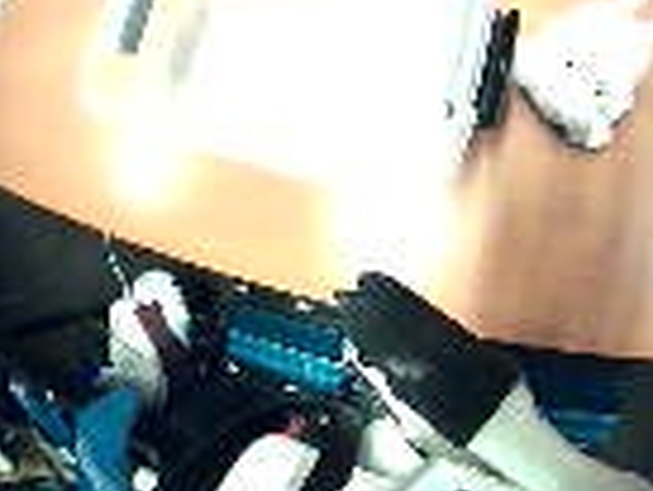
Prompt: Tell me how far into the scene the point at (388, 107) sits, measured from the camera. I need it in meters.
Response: 0.421

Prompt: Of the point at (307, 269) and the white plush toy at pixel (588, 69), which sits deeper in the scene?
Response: point at (307, 269)

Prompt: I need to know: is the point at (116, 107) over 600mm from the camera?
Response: No

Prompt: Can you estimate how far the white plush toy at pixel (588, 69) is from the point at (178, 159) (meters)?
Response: 0.569

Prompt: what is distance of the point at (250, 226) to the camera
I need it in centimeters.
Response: 51.0

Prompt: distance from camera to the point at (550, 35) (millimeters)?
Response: 303

